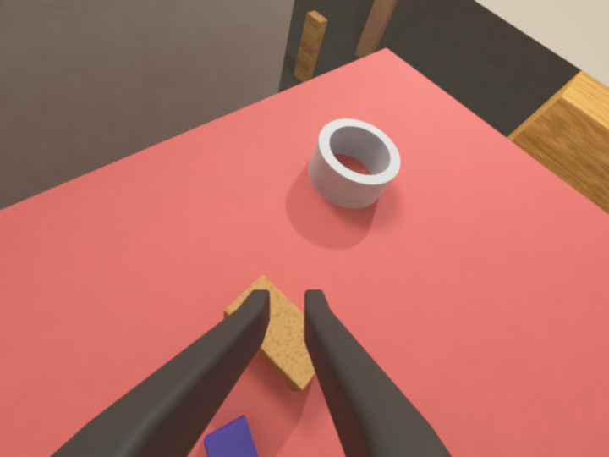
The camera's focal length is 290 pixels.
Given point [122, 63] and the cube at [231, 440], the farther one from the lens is point [122, 63].
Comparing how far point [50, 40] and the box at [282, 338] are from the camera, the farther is point [50, 40].
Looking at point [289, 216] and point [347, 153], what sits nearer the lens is point [289, 216].
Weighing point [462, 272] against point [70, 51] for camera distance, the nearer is point [462, 272].
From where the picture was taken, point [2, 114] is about 426 millimetres away.
